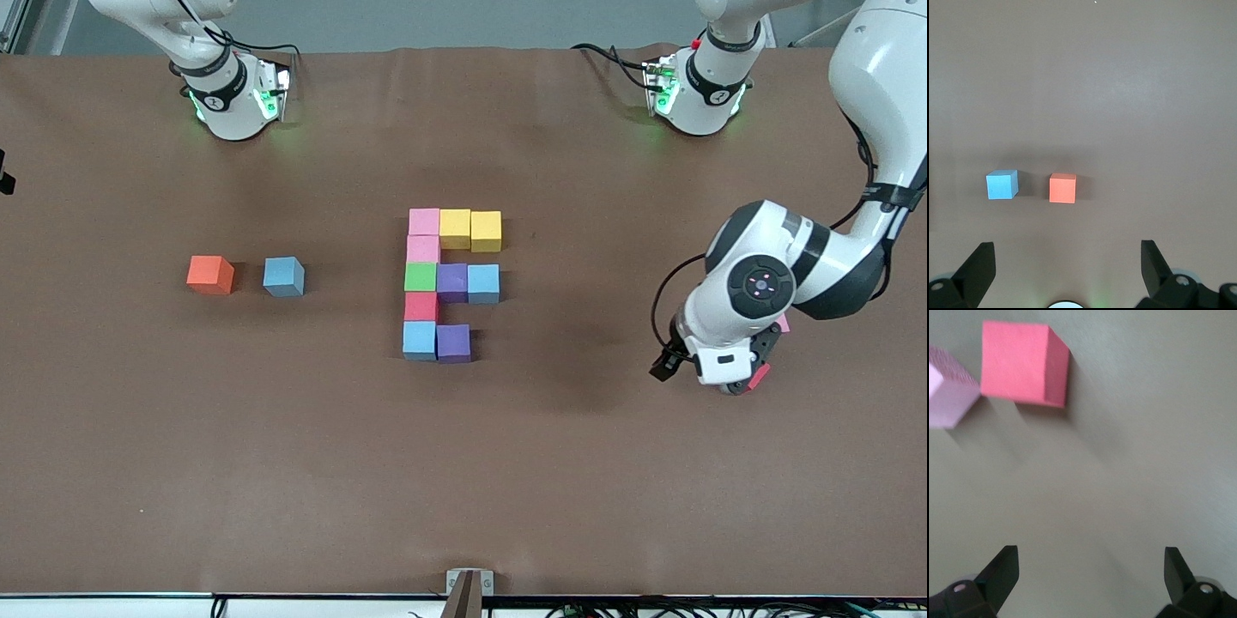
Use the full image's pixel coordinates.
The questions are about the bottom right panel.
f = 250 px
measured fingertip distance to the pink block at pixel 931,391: 20.8 cm
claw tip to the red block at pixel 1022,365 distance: 16.8 cm
